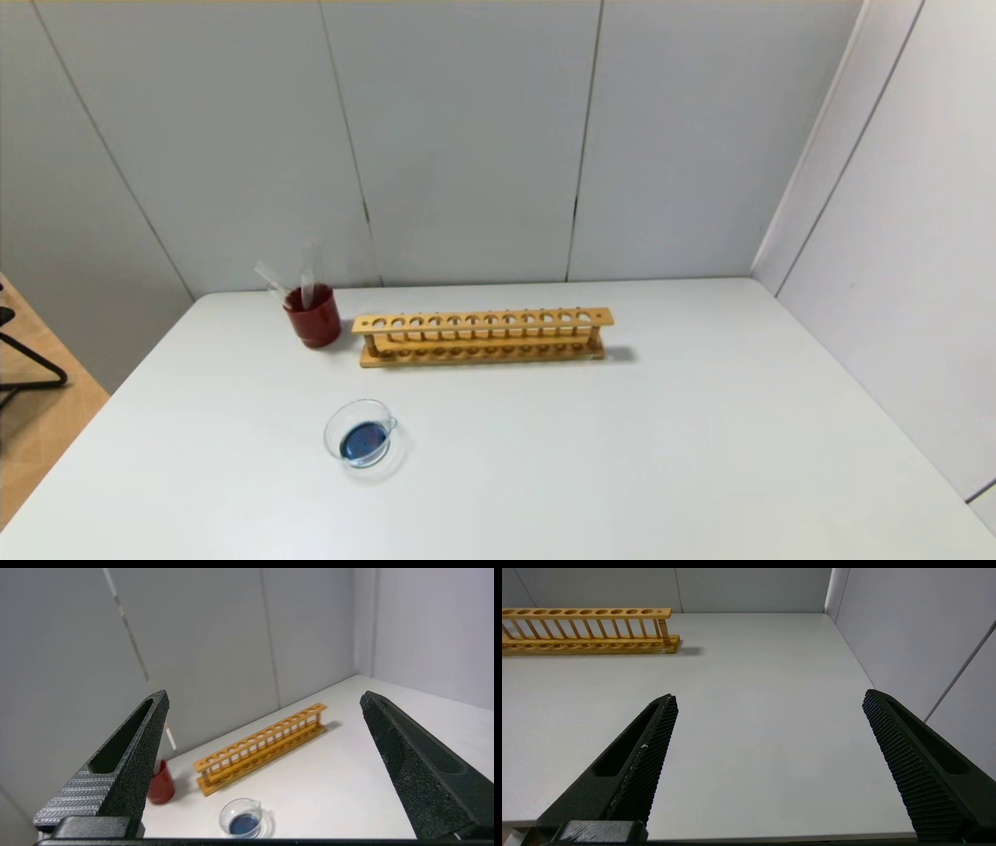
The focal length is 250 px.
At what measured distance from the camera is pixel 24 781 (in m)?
0.62

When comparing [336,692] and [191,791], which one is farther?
[336,692]

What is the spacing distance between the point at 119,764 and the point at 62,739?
27.54 inches

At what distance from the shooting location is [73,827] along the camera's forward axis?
0.06 meters

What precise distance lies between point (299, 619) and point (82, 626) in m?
0.62

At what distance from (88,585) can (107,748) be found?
2.017 ft

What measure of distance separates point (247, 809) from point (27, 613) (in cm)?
62.3

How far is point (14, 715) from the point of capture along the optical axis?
565 millimetres

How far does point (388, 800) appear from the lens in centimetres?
50.3

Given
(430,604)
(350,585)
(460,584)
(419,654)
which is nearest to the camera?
(460,584)

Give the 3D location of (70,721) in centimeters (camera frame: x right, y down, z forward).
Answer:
(-44.1, 4.2, 62.4)

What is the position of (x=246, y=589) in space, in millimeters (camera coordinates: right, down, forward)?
(4, -325, 703)

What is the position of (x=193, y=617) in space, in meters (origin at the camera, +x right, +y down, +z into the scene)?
(-0.136, -0.235, 0.669)

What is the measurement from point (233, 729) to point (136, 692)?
1.121 ft

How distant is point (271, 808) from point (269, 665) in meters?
0.47

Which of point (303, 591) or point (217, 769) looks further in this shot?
point (303, 591)

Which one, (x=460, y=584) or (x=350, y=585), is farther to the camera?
(x=350, y=585)

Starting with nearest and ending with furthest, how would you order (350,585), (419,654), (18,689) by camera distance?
(18,689) < (419,654) < (350,585)

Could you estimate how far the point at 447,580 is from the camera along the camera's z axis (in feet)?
2.15

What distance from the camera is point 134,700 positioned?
2.226 feet

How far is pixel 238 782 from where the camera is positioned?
0.62 metres

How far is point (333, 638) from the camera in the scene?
928 mm

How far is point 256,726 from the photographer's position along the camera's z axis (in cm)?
83.9
